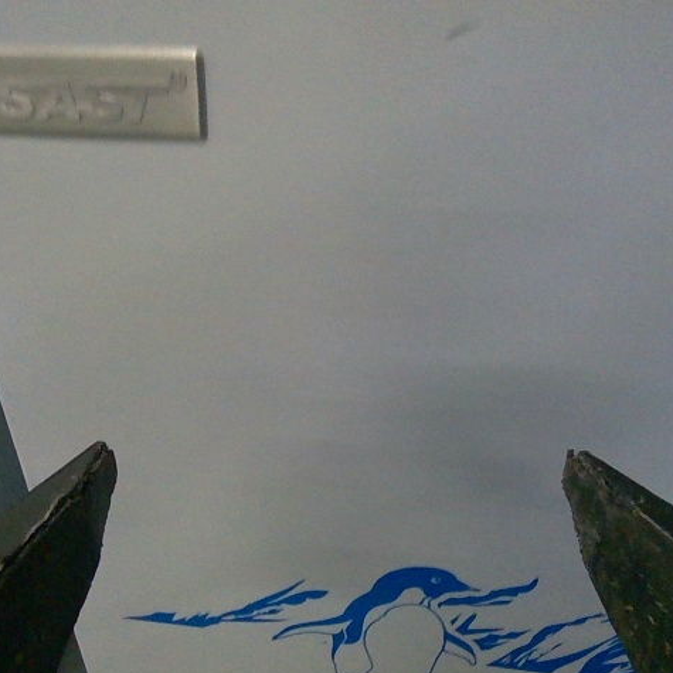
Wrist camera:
### offset fingertips→the embossed SAST badge at pixel (x=88, y=91), gripper frame, all three axes
Answer in a sentence.
The move that takes the tool tip to the embossed SAST badge at pixel (x=88, y=91), in its own frame, is 0.076 m to the left, 0.050 m up and 0.129 m forward.

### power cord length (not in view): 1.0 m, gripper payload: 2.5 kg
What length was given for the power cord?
1.0 m

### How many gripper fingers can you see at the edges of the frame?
There are two gripper fingers visible.

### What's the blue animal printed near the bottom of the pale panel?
a penguin

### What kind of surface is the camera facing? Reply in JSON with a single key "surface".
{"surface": "smooth pale grey appliance panel"}

